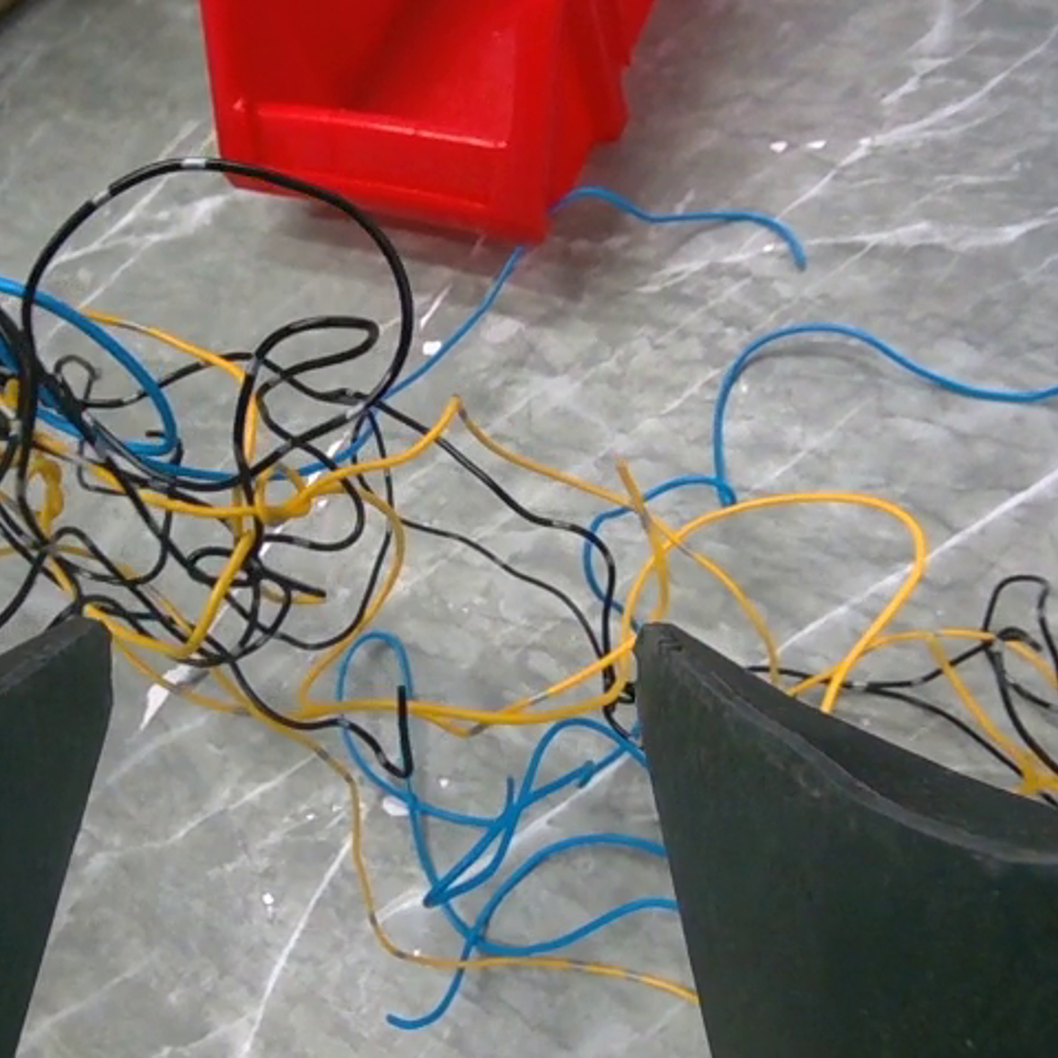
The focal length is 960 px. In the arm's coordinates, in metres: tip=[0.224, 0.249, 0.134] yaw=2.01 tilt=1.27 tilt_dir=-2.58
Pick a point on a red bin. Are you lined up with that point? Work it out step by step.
Red bin: pixel (444, 76)
Spot straight below the gripper: (551, 754)
Gap right in the image ≈ -0.023 m
Gap up in the image ≈ 0.240 m
Image right, in the arm's axes = (cos(yaw), sin(yaw)) = (cos(2.01), sin(2.01)) = (-0.425, 0.905)
Image up, in the arm's axes = (-sin(yaw), cos(yaw)) = (-0.905, -0.425)
Move = gap right · image right + gap up · image up = -0.023 · (-0.425, 0.905) + 0.240 · (-0.905, -0.425) = (-0.207, -0.123) m
New position = tip + move = (0.224, 0.249) + (-0.207, -0.123) = (0.017, 0.126) m
Length of the move = √((-0.207)² + (-0.123)²) = 0.241 m
Lined up (within 0.02 m)? 0.241 ≥ 0.02, so no
